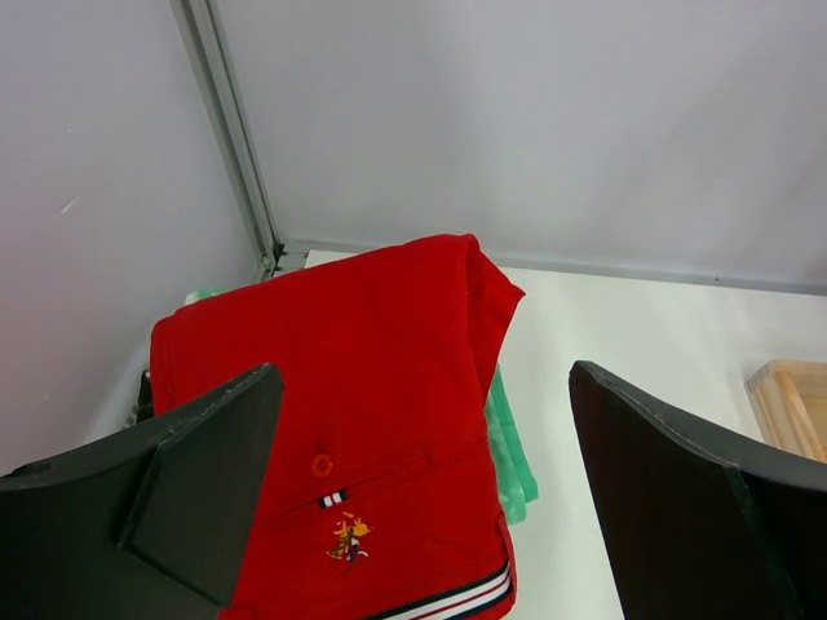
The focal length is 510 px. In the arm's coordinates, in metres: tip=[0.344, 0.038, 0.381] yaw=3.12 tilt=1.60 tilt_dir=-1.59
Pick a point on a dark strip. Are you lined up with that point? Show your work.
Dark strip: at (474, 584)
Spot straight below the gripper: (419, 566)
Error right in the picture ~ 0.033 m
Error up in the picture ~ -0.007 m
Picture right, in the arm's axes = (cos(yaw), sin(yaw)) = (cos(3.12), sin(3.12)) = (-1.000, 0.022)
Picture up, in the arm's axes = (-sin(yaw), cos(yaw)) = (-0.022, -1.000)
Move = error right * picture right + error up * picture up = 0.033 * (-1.000, 0.022) + (-0.007) * (-0.022, -1.000) = (-0.033, 0.008) m
Target = tip + move = (0.344, 0.038) + (-0.033, 0.008) = (0.311, 0.046) m
Length of the move = sqrt((-0.033)**2 + 0.008**2) = 0.034 m
Lined up (within 0.02 m)? 0.034 >= 0.02, so no
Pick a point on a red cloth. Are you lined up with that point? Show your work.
Red cloth: at (383, 339)
Spot straight below the gripper: (419, 566)
Error right in the picture ~ -0.026 m
Error up in the picture ~ 0.124 m
Picture right, in the arm's axes = (cos(yaw), sin(yaw)) = (cos(3.12), sin(3.12)) = (-1.000, 0.022)
Picture up, in the arm's axes = (-sin(yaw), cos(yaw)) = (-0.022, -1.000)
Move = error right * picture right + error up * picture up = -0.026 * (-1.000, 0.022) + 0.124 * (-0.022, -1.000) = (0.023, -0.125) m
Target = tip + move = (0.344, 0.038) + (0.023, -0.125) = (0.367, -0.087) m
Length of the move = sqrt(0.023**2 + (-0.125)**2) = 0.127 m
Lined up (within 0.02 m)? 0.127 >= 0.02, so no
